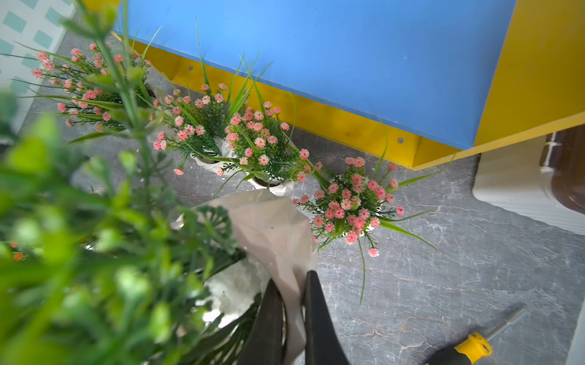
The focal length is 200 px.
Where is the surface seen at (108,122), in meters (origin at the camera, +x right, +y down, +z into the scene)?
(-0.244, -0.069, 0.277)

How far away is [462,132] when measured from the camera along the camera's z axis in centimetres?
22.1

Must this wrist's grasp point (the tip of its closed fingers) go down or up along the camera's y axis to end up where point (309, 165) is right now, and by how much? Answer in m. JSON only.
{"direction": "up", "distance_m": 0.063}

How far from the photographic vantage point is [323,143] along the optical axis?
38.1 cm

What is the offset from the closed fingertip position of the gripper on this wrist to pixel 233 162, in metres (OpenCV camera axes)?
(-0.070, -0.067, 0.165)

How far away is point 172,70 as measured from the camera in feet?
1.37

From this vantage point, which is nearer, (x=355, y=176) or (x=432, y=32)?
(x=355, y=176)

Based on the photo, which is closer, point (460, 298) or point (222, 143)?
point (222, 143)

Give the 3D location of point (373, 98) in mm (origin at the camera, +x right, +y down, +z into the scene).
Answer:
(99, -85, 237)

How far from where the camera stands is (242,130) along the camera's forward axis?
0.722 feet

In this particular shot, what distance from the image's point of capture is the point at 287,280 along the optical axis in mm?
83

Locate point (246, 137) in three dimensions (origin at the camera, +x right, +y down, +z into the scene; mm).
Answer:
(-44, -38, 216)

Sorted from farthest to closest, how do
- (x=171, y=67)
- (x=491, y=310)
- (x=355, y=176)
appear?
(x=171, y=67) → (x=491, y=310) → (x=355, y=176)

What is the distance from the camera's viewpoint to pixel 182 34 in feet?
0.91

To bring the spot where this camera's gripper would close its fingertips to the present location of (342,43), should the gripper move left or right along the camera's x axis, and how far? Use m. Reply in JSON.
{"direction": "right", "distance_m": 0.066}

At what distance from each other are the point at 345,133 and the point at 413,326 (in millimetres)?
318

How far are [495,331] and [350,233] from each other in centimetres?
32.1

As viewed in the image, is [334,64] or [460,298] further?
[460,298]

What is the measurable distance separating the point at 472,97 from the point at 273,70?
226 millimetres

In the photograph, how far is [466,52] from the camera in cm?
22.9

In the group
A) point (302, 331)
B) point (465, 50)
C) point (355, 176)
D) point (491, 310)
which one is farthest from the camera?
point (491, 310)

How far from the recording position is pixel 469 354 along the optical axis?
301mm

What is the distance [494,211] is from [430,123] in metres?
0.24

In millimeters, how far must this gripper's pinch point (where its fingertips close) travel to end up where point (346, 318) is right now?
319

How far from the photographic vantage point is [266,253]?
0.09m

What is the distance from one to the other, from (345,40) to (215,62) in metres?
0.17

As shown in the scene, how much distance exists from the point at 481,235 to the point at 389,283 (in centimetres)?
16.6
